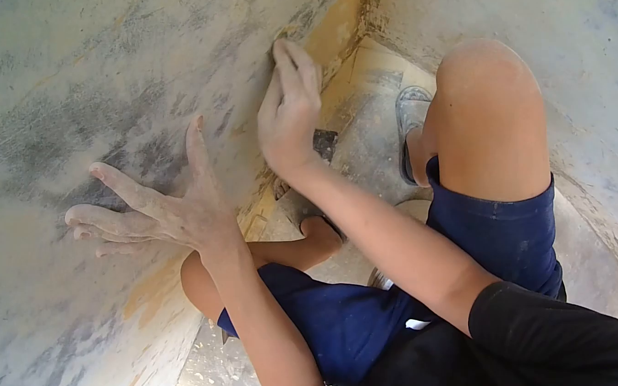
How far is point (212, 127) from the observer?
1.026ft

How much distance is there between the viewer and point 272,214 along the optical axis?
0.87 meters

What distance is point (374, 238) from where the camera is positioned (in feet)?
1.03

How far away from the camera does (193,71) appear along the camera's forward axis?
0.21 metres

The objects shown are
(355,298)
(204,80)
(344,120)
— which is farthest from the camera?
(344,120)

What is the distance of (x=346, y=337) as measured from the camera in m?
0.37

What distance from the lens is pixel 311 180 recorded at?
13.27 inches

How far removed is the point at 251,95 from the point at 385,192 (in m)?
0.55

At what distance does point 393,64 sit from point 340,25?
0.959 feet

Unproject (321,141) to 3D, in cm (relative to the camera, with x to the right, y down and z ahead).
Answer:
(3.3, -14.3, 77.5)

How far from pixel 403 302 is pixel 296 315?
165 mm

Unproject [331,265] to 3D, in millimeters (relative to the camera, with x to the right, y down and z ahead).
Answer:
(67, 227, 869)

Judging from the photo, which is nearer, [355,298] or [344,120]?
[355,298]

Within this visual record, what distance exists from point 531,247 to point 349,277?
0.70m

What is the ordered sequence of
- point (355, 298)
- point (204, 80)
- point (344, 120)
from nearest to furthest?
point (204, 80) < point (355, 298) < point (344, 120)

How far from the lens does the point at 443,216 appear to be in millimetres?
312

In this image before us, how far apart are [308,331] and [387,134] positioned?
0.58 metres

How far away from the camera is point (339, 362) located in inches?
14.03

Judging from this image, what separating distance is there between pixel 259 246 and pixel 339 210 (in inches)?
9.95

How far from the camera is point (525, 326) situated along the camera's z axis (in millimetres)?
174

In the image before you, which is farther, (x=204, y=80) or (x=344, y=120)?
(x=344, y=120)

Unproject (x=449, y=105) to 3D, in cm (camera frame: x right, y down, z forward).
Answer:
(12.3, -7.9, 22.0)
